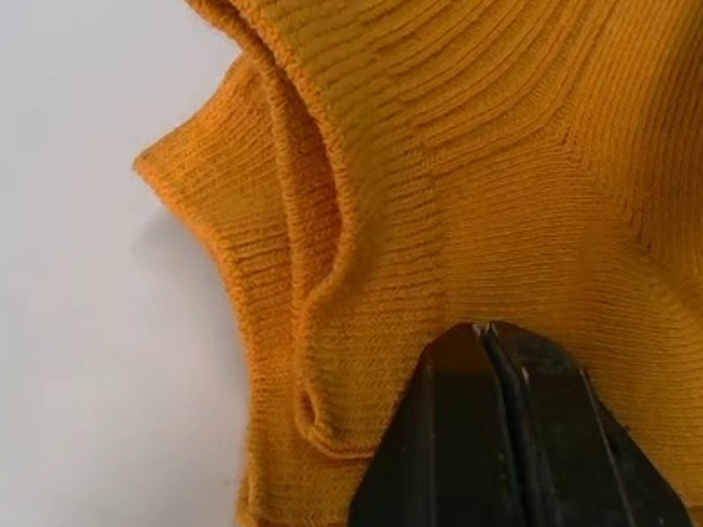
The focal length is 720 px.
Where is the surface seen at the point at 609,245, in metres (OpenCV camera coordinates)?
(0.038, -0.003, 0.102)

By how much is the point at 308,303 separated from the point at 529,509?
0.038m

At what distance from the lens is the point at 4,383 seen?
106 millimetres

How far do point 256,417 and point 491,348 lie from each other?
0.096 ft

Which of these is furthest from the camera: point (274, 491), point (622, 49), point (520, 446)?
point (622, 49)

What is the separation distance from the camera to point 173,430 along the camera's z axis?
3.89 inches

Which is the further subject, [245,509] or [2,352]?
[2,352]

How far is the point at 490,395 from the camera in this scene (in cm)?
7.2

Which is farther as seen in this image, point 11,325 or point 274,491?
point 11,325

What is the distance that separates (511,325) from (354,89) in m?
0.035

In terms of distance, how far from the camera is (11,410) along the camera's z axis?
0.104m

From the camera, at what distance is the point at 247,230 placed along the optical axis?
0.094 m

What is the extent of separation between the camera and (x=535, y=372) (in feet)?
0.249

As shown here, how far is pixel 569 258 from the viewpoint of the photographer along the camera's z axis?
102 millimetres

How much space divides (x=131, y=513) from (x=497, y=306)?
2.16 inches

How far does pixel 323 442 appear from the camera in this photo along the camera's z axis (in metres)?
0.084

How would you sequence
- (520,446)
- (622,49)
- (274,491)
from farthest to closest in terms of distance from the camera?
1. (622,49)
2. (274,491)
3. (520,446)

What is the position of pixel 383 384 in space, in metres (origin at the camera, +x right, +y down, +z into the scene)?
(0.004, 0.015, 0.087)

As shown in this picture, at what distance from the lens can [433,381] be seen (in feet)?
0.244

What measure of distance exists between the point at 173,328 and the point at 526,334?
52mm

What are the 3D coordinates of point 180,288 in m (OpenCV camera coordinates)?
(-0.026, 0.004, 0.112)
